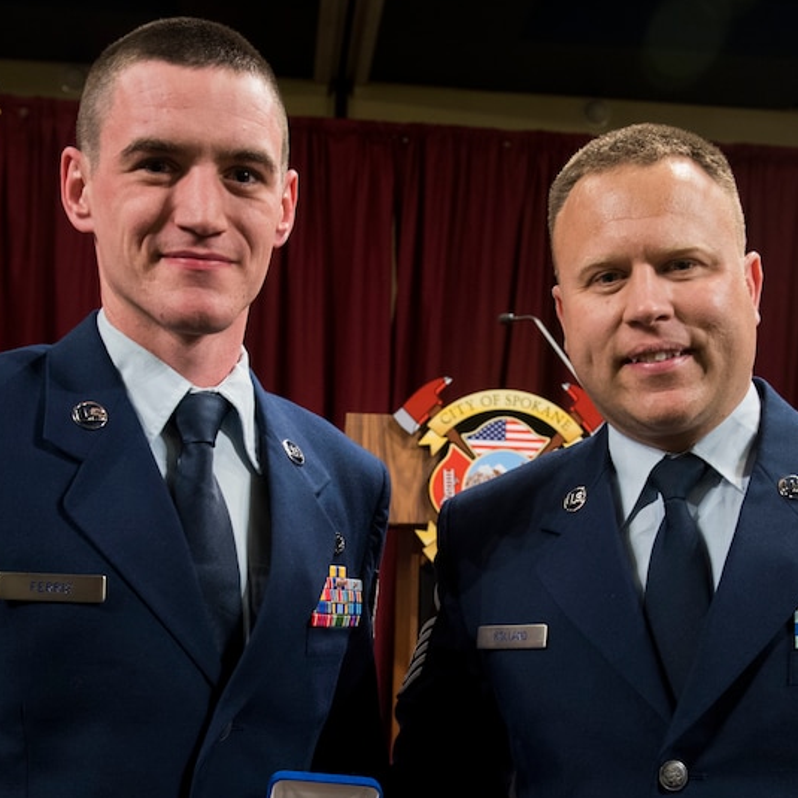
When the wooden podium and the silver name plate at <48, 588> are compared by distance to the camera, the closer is the silver name plate.
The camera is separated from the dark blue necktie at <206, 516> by 1.28 meters.
